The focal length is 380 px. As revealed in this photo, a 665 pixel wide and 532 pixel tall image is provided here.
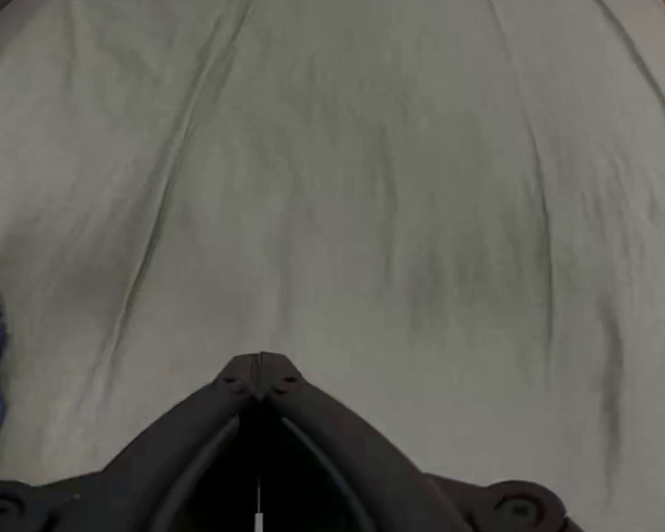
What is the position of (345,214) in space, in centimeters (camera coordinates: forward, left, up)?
(23.7, -0.9, 3.2)

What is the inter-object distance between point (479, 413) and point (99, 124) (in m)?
0.354

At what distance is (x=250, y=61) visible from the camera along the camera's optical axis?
0.979 ft

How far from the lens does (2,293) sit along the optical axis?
0.202 m

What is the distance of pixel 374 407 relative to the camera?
0.191 metres

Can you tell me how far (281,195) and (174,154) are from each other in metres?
0.092

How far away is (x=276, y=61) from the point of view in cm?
29.8

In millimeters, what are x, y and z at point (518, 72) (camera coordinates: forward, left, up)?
(302, -185, 171)

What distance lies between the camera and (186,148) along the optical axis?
0.838ft

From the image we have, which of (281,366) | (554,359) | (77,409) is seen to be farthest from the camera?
(554,359)

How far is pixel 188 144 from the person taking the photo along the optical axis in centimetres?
25.7

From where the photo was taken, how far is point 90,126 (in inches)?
10.48

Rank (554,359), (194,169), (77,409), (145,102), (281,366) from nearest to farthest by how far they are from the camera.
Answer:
(281,366) < (77,409) < (554,359) < (194,169) < (145,102)

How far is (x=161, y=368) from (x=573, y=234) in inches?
10.98

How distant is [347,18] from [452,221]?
0.248 m

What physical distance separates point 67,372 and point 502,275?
0.889ft

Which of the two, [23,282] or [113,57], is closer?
[23,282]

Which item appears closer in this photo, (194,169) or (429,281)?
(429,281)

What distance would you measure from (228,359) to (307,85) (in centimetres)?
22.2

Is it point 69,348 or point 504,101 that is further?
point 504,101

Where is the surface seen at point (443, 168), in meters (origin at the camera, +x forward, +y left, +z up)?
(0.254, -0.080, 0.065)

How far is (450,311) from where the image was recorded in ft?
0.701

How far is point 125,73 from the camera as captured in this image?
296mm
